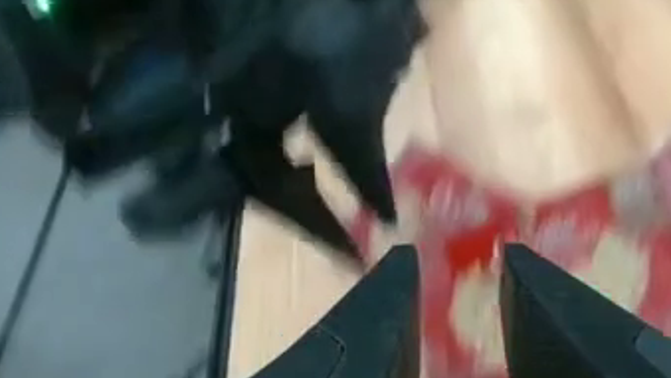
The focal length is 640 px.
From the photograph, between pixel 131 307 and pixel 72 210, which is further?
pixel 72 210

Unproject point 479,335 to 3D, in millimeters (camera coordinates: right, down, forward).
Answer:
(85, 85, 371)

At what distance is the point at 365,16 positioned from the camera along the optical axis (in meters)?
0.247

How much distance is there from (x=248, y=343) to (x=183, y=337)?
2.68 inches

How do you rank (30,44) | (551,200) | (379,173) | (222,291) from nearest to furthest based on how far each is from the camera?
(30,44) < (379,173) < (551,200) < (222,291)

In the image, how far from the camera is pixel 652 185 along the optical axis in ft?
1.164

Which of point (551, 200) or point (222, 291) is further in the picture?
point (222, 291)

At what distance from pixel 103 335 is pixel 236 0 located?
206.7 centimetres

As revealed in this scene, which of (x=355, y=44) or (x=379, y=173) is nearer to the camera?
(x=355, y=44)

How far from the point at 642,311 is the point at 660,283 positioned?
18 millimetres

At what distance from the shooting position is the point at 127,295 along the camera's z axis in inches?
86.22

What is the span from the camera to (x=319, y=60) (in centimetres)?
26.5

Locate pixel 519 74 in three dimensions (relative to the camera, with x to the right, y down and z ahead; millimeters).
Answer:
(144, -90, 485)

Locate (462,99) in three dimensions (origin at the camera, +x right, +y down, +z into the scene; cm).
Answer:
(10.3, -7.2, 50.6)

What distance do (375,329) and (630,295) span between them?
1.011ft

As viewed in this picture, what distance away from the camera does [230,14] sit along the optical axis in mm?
272

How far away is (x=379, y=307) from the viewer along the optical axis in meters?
0.080

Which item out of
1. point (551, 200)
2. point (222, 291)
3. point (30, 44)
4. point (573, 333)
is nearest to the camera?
point (573, 333)

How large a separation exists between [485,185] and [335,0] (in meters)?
0.214

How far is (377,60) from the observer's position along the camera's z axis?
0.840 ft

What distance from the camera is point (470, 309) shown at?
37.9 centimetres

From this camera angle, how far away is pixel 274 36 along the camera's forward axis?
0.278 m

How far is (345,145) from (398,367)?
262 mm
